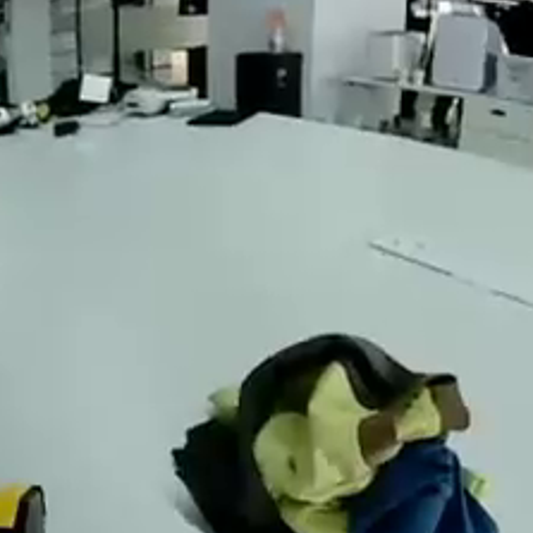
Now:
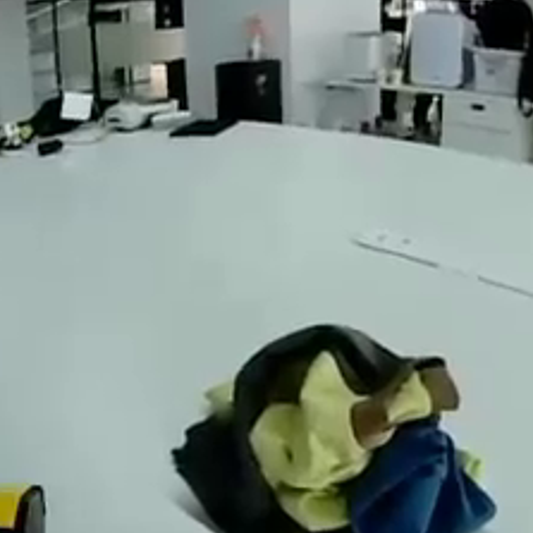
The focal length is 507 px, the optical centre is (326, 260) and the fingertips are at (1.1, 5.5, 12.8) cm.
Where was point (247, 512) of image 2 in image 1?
[246, 520]
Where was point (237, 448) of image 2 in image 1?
[240, 456]
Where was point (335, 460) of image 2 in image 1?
[340, 475]
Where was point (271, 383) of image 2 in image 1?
[278, 392]
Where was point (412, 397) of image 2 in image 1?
[421, 415]
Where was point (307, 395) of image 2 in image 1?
[314, 407]
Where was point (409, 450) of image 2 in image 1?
[415, 468]
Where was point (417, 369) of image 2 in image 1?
[428, 385]
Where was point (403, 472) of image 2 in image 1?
[407, 490]
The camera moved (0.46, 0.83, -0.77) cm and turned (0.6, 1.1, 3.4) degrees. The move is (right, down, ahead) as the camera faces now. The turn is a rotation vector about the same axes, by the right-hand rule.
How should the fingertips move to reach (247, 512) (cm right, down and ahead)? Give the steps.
Same point in image 1: (246, 520)
Lens distortion: too large to triangulate
Depth ~ 26.8 cm
Right of the camera ~ -4.6 cm
Down from the camera ~ 14.8 cm
Offset = (right, down, depth) - fingertips = (-4.6, 14.8, 26.8) - (1.1, 5.5, 12.8) = (-5.7, 9.3, 14.0) cm
Would closing now pinch that exact spot? no
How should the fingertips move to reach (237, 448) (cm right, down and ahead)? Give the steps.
Same point in image 1: (240, 456)
Lens distortion: significant, but it mostly cancels in the depth
Corrected for the turn = (240, 456) rotated by (-0.6, -1.1, -3.4) degrees = (242, 468)
Disparity in y = 468 - 448 = 20 px
Pixels from centre = 468 - 260 = 208 px
Depth = (focal length * move down - pixels from centre * move ahead) / disparity = (507 * 0.83 - 208 * (-0.77)) / 20 = (420.81 - (-160.16)) / 20 = 580.97 / 20 = 29.0 cm
Right of the camera ~ -5.4 cm
Down from the camera ~ 11.5 cm
Offset = (right, down, depth) - fingertips = (-5.4, 11.5, 29.0) - (1.1, 5.5, 12.8) = (-6.5, 6.0, 16.2) cm
Would closing now pinch that exact spot? no
